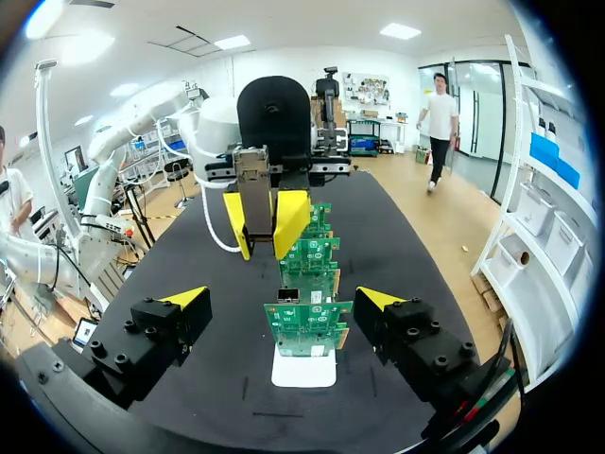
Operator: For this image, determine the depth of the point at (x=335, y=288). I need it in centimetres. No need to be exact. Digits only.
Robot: 24
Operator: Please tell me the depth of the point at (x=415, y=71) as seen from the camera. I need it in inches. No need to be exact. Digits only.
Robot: 116
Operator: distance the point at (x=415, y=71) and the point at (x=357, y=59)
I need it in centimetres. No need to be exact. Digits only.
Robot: 147
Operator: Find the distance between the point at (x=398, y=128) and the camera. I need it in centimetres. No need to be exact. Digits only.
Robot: 375
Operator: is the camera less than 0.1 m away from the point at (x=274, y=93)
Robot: no
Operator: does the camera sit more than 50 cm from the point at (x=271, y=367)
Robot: no
